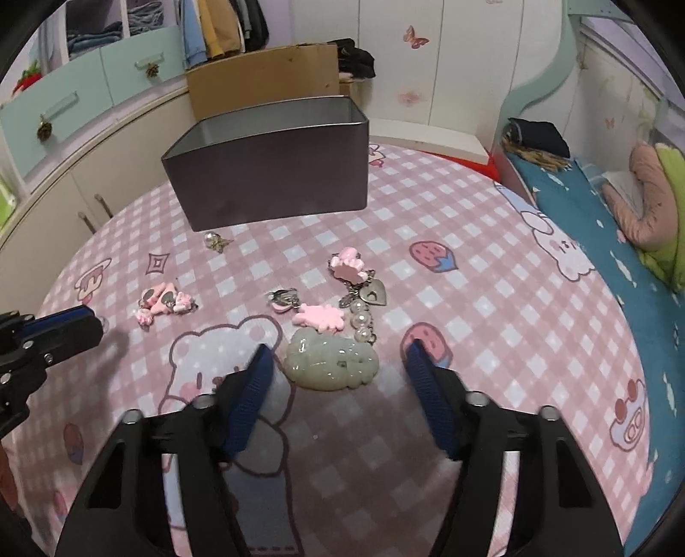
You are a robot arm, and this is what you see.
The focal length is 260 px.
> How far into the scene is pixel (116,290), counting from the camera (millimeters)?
The depth is 155 mm.
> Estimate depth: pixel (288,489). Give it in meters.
Roughly 0.086 m.
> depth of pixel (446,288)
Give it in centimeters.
Looks like 14.7 cm.
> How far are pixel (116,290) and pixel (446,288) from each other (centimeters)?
Close to 23.8 cm.
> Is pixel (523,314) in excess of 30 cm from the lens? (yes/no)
no
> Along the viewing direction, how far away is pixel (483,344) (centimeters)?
Around 12.3 cm.
